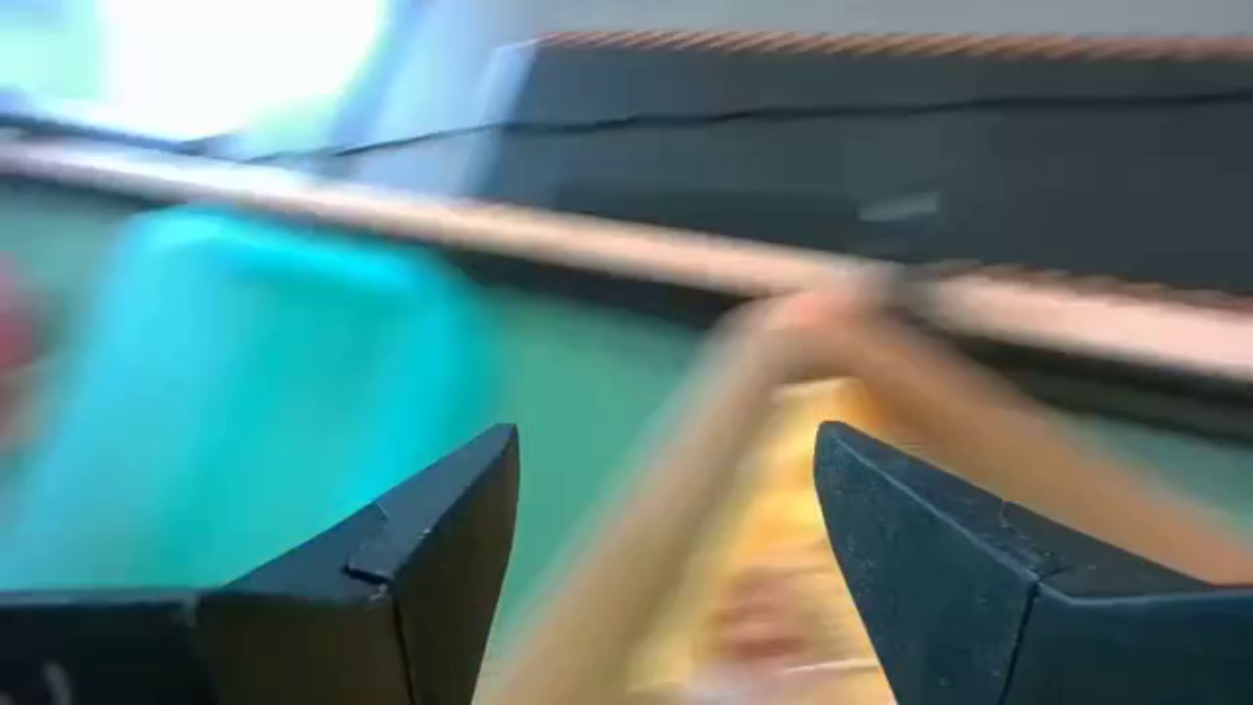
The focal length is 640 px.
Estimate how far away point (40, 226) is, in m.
0.465
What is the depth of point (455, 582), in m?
0.074
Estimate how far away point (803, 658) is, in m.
0.216
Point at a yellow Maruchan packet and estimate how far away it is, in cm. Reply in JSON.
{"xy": [758, 639], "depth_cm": 22.1}
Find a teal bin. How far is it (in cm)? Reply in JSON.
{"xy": [280, 378], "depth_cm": 34.3}
